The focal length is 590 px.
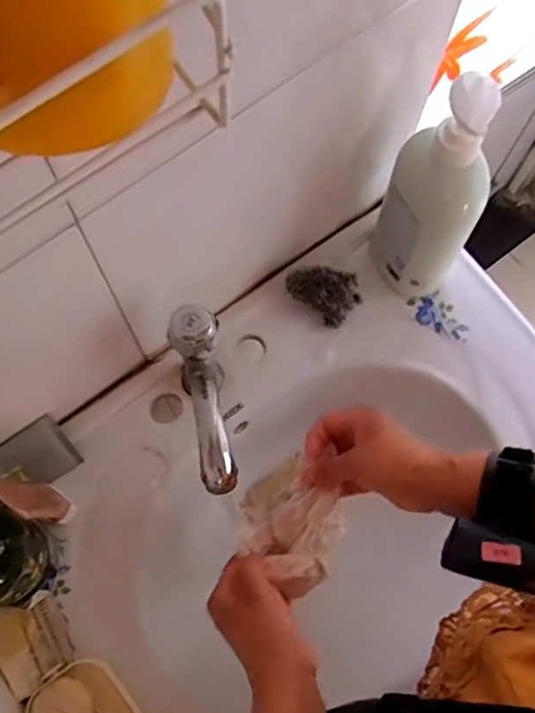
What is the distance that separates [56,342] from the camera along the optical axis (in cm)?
51.9

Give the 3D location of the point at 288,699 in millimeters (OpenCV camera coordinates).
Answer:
(14, 229, 365)

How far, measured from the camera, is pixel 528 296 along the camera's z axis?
148.3cm

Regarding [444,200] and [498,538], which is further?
[444,200]

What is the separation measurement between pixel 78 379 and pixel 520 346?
1.452 feet

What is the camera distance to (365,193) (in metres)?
0.612

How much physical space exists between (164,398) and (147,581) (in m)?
0.180

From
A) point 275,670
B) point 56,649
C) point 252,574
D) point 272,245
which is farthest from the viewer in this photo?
point 272,245

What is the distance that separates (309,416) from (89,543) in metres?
0.255

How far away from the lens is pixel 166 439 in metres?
0.579

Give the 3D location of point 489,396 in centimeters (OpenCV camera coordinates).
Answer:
(22.4, 4.5, 61.3)

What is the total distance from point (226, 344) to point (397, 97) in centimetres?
26.0

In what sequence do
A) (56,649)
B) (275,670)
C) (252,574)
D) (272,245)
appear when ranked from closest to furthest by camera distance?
(275,670) → (252,574) → (56,649) → (272,245)

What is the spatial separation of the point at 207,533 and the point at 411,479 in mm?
221

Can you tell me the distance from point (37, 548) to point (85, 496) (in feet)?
0.216

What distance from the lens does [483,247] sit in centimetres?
162.2

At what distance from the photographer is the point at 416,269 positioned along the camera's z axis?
601 mm

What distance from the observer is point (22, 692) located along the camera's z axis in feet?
1.589

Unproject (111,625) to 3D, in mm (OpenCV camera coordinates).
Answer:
(-146, 252, 517)

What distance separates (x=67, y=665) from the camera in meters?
0.487

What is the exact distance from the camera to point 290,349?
62.4 centimetres

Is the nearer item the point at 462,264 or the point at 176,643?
the point at 176,643

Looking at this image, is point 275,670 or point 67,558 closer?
point 275,670
